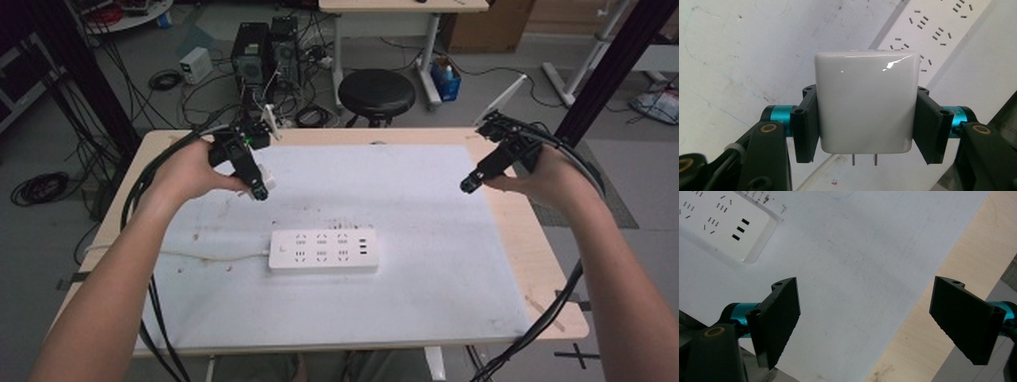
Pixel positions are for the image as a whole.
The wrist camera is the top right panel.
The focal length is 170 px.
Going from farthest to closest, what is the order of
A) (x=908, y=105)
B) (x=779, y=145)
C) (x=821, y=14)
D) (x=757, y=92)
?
(x=757, y=92), (x=821, y=14), (x=908, y=105), (x=779, y=145)

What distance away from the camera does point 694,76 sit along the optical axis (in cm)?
26.9

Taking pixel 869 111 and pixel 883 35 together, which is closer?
pixel 869 111

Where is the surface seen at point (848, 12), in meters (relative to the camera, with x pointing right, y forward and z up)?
(0.000, 0.251, 0.121)

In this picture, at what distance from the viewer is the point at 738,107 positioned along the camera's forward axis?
276mm

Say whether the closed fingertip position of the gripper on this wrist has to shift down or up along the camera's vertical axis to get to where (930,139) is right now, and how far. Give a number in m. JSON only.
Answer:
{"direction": "down", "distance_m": 0.018}

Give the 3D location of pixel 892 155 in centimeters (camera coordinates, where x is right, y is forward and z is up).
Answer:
(7.3, 28.7, -10.0)

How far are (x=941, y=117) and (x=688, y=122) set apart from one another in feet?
1.207

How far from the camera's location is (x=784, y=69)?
0.266 metres

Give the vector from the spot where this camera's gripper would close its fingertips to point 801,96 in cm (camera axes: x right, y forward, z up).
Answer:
(-8.3, 16.1, 0.0)

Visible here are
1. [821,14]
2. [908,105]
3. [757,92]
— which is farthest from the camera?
[757,92]

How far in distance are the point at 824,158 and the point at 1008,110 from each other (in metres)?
0.305

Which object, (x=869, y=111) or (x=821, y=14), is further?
(x=821, y=14)

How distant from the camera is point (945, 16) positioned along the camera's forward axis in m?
0.223

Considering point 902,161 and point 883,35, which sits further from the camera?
point 902,161

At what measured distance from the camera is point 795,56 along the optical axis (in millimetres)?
262

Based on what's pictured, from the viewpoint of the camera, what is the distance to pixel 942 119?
7.0 centimetres

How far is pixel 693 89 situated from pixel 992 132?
14.40 inches

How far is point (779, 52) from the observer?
0.261m

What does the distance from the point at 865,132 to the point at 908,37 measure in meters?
0.182

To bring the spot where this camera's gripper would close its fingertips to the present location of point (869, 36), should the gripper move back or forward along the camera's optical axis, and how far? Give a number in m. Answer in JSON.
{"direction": "forward", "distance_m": 0.144}

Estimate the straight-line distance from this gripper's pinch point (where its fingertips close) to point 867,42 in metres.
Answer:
0.168

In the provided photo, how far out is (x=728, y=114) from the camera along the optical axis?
0.279m

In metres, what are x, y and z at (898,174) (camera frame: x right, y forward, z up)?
(0.086, 0.292, -0.134)

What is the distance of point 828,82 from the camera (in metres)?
0.084

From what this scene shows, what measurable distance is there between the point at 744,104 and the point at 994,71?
39.2cm

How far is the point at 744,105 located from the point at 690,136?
0.111m
